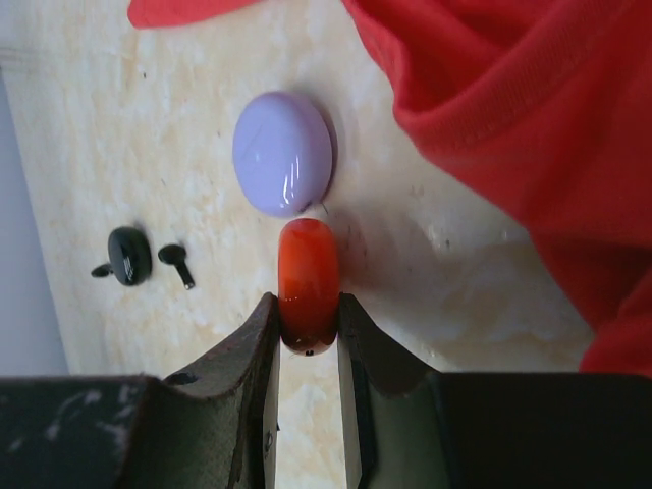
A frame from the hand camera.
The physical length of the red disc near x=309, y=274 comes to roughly 46 mm.
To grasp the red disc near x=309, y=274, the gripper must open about 20 mm.
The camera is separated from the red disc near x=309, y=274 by 127 mm.
